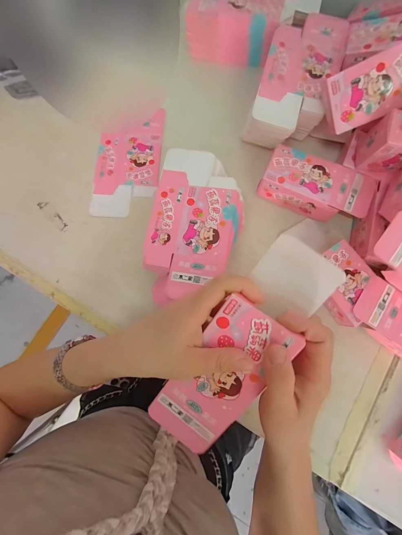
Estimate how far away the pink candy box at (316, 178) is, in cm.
39.3
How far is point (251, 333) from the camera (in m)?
0.200
